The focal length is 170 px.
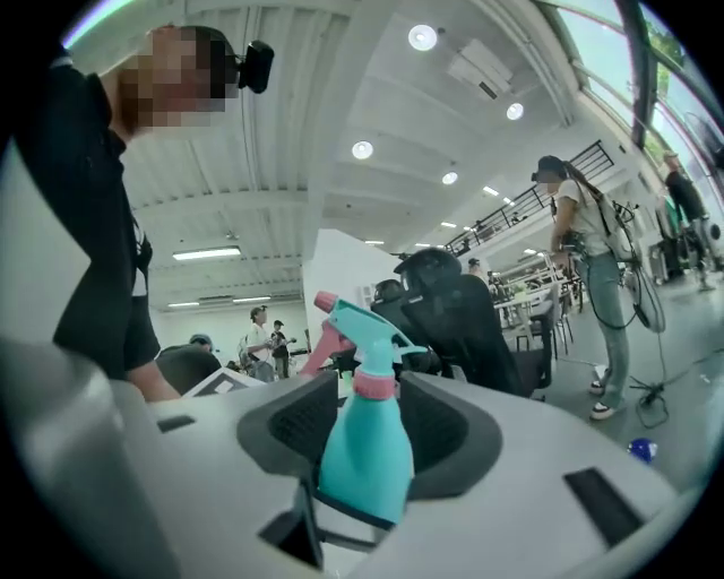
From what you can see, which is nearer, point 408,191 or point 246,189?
point 246,189

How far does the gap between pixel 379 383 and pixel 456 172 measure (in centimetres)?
683.3

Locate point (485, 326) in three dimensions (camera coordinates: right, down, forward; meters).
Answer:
(0.405, 0.135, 0.519)

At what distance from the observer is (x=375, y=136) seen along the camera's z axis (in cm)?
347.4

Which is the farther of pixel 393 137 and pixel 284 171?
pixel 393 137

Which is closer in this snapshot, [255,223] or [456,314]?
[456,314]

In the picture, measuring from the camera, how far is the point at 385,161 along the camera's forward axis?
426.4cm

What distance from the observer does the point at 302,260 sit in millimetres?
3348

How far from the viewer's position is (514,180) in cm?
421.2

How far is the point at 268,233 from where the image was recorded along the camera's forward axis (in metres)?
2.552

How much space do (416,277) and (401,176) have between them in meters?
5.531

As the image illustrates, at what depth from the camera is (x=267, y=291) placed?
14.535 feet

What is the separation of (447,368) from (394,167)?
5565mm

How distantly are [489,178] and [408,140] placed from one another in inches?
130.91

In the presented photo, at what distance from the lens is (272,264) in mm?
3374

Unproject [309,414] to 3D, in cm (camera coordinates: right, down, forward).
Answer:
(-2.9, 6.1, 6.8)

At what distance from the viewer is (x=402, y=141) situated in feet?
12.276
